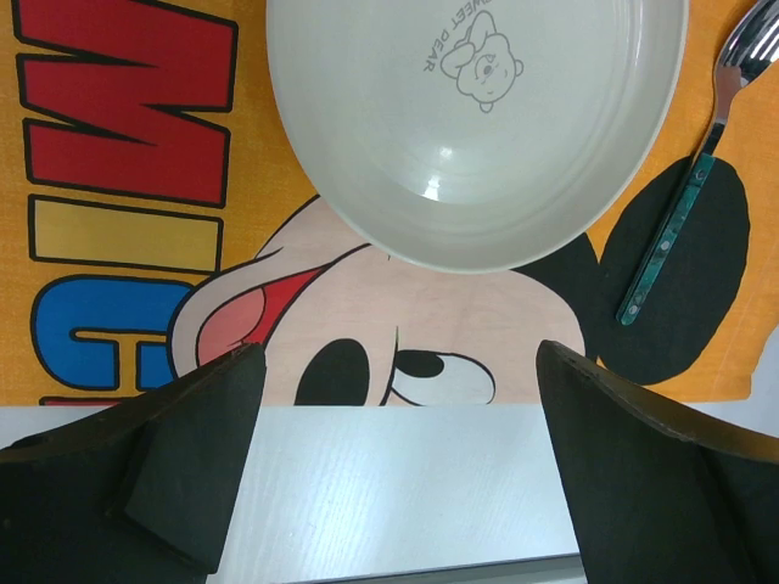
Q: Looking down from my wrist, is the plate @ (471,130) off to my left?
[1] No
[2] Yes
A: 1
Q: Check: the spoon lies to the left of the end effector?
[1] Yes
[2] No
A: 2
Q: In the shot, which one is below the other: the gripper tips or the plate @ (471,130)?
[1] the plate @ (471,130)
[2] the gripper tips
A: 2
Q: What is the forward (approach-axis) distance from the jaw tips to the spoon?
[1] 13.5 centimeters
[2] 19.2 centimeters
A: 2
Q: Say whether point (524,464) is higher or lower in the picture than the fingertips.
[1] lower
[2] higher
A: 1
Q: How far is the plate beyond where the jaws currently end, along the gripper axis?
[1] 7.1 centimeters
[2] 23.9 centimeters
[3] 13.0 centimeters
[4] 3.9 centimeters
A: 3
